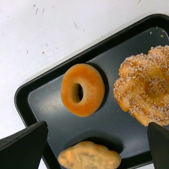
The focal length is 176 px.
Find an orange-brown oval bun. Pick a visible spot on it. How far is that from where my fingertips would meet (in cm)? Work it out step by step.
Where the fingertips would meet: at (96, 125), depth ≈ 14.9 cm
Orange-brown oval bun: at (89, 157), depth ≈ 33.0 cm
Ahead = object depth - fingertip depth = 33.0 - 14.9 = 18.1 cm
Right of the fingertips ≈ -2.0 cm
Down from the fingertips ≈ 8.5 cm
Distance = √(ahead² + right² + down²) = √(18.1² + (-2.0)² + 8.5²) = 20.1 cm
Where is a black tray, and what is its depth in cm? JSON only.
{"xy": [104, 126], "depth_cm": 35.2}
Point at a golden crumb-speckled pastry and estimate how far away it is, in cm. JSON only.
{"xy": [159, 84], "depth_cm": 27.2}
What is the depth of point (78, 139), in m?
0.37
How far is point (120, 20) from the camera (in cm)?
30.9
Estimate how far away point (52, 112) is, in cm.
37.2
